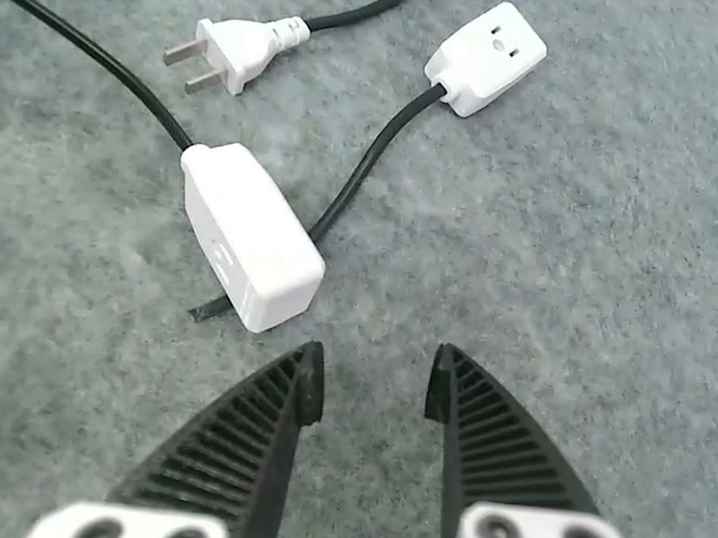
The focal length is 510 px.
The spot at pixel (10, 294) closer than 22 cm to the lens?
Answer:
Yes
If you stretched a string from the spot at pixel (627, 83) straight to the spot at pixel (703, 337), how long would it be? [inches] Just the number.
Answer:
5.4
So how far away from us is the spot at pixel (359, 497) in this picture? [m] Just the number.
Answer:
0.156
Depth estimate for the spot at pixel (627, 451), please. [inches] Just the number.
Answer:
7.7
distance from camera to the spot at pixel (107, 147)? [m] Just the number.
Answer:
0.160
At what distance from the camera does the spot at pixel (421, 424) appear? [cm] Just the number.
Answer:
17.0
